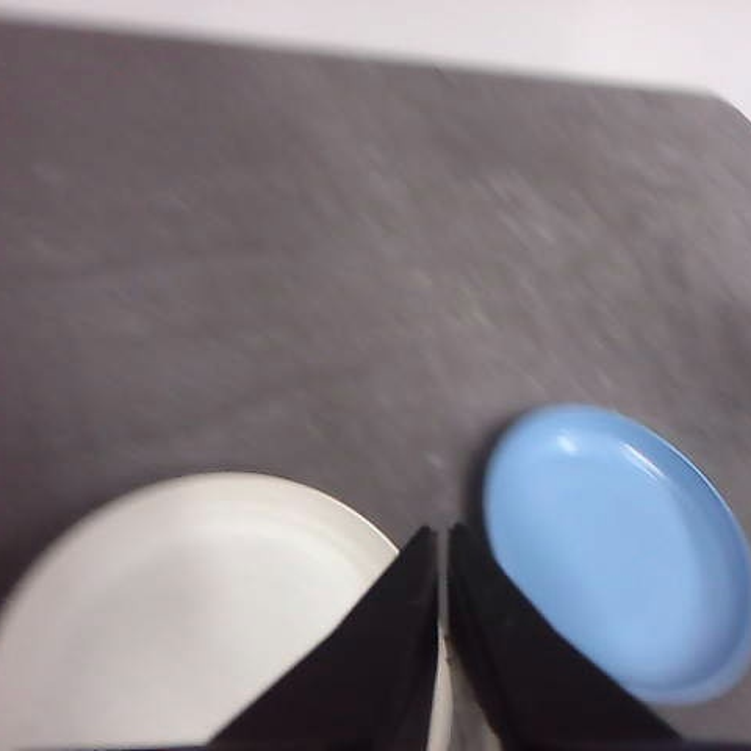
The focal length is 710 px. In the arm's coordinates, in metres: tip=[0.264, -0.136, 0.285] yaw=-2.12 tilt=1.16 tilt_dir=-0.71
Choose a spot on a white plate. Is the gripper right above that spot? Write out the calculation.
White plate: at (169, 609)
Spot straight below the gripper: below the picture
Gap right in the picture ≈ -0.052 m
Gap up in the picture ≈ 0.098 m
Picture right, in the arm's axes = (cos(yaw), sin(yaw)) = (cos(-2.12), sin(-2.12)) = (-0.522, -0.853)
Picture up, in the arm's axes = (-sin(yaw), cos(yaw)) = (0.853, -0.522)
Move = gap right * picture right + gap up * picture up = -0.052 * (-0.522, -0.853) + 0.098 * (0.853, -0.522) = (0.111, -0.007) m
Goal = tip + move = (0.264, -0.136) + (0.111, -0.007) = (0.375, -0.143) m
Length of the move = sqrt(0.111^2 + (-0.007)^2) = 0.111 m
Lined up (within 0.02 m)? 0.111 >= 0.02, so no
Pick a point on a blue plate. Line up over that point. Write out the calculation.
Blue plate: at (610, 531)
Spot straight below the gripper: below the picture
Gap right in the picture ≈ 0.210 m
Gap up in the picture ≈ 0.198 m
Picture right, in the arm's axes = (cos(yaw), sin(yaw)) = (cos(-2.12), sin(-2.12)) = (-0.522, -0.853)
Picture up, in the arm's axes = (-sin(yaw), cos(yaw)) = (0.853, -0.522)
Move = gap right * picture right + gap up * picture up = 0.210 * (-0.522, -0.853) + 0.198 * (0.853, -0.522) = (0.059, -0.282) m
Goal = tip + move = (0.264, -0.136) + (0.059, -0.282) = (0.323, -0.418) m
Length of the move = sqrt(0.059^2 + (-0.282)^2) = 0.288 m
Lined up before the move (within 0.02 m)? 0.288 >= 0.02, so no
